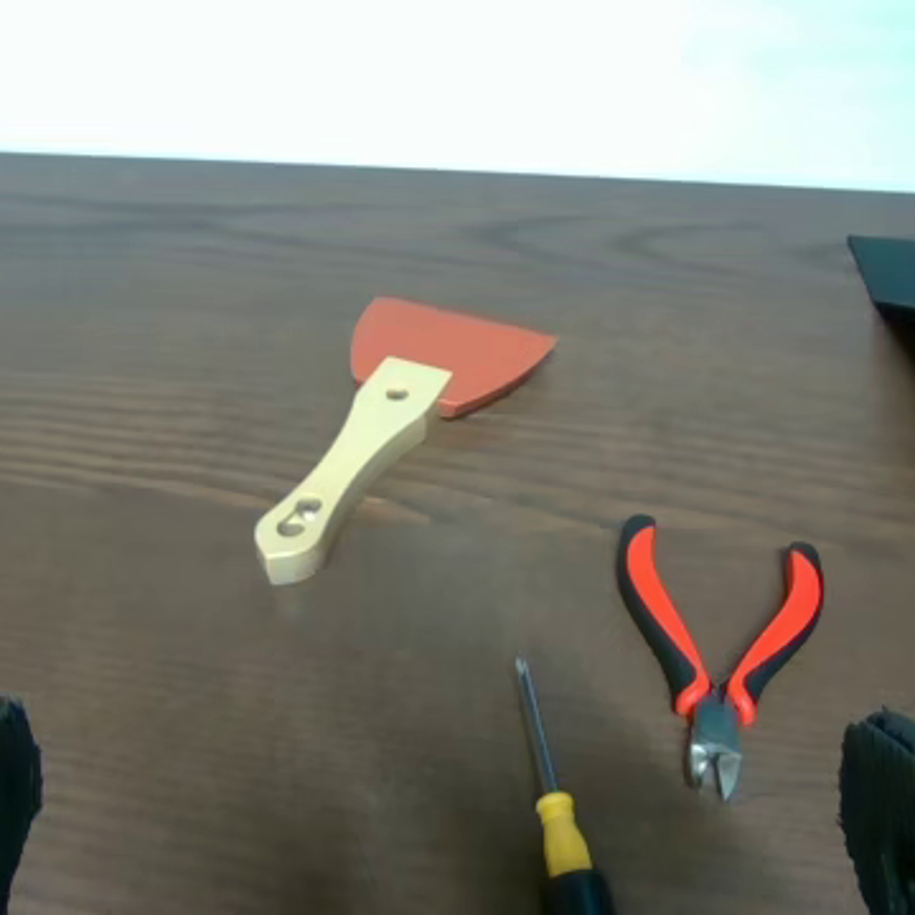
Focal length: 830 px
(1) If this image were mirrored top-to-bottom, would the screwdriver at pixel (570, 850) then be to the right or left of the pliers at pixel (723, 710)?
Solution: left
(2) Using column numbers that increase to the right, is the column of the screwdriver at pixel (570, 850) the smaller number compared with the pliers at pixel (723, 710)?
Solution: yes
(3) A horizontal line sweeps down the photo from the top edge. Which of the screwdriver at pixel (570, 850) or the pliers at pixel (723, 710) does it touch first?
Solution: the pliers
(4) Rotate this image 180 degrees: would the orange scraper at pixel (440, 359) then appear lower than the pliers at pixel (723, 710)?
Solution: yes
(5) Does the pliers at pixel (723, 710) miss out on being the less distant of it and the orange scraper at pixel (440, 359) from the lens?
Solution: no
(6) If objects were handed over in order from the top of the image to the bottom, which of the orange scraper at pixel (440, 359) or the screwdriver at pixel (570, 850) would be handed over first?
Solution: the orange scraper
